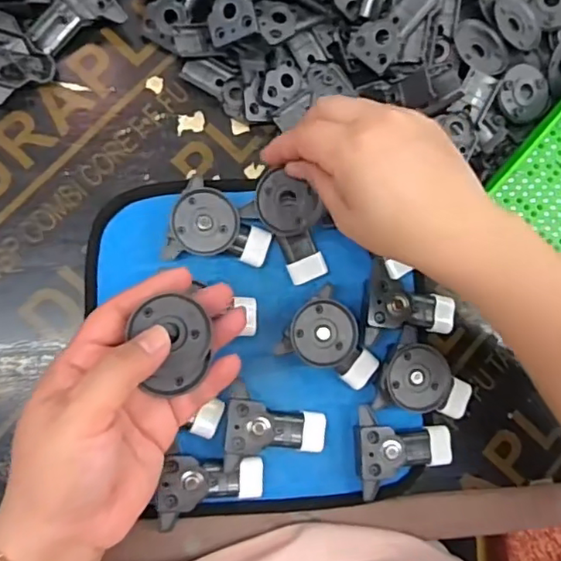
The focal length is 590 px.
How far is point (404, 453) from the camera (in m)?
0.37
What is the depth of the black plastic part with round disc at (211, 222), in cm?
38.5
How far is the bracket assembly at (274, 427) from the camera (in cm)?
37.8
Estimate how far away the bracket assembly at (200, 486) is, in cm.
36.5
